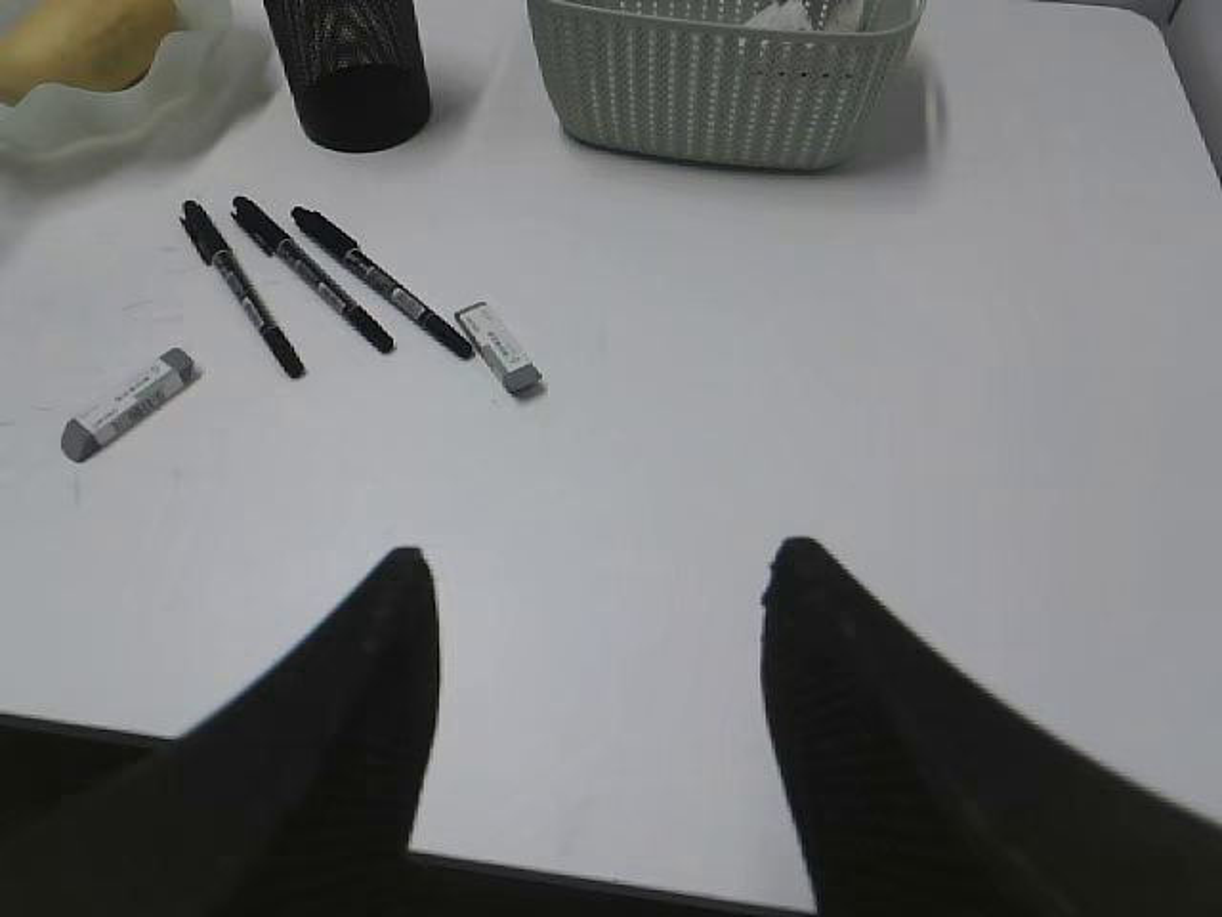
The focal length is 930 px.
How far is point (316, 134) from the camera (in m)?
0.507
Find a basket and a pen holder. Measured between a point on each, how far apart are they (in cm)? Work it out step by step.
Basket: at (655, 77), depth ≈ 46.1 cm
Pen holder: at (350, 52), depth ≈ 47.1 cm
Difference across the image ≈ 15.3 cm
Depth difference = 47.1 - 46.1 = 1.0 cm
Distance = √(difference across the image² + depth difference²) = √(15.3² + 1.0²) = 15.3 cm
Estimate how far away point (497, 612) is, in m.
0.351
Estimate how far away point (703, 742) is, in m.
0.324
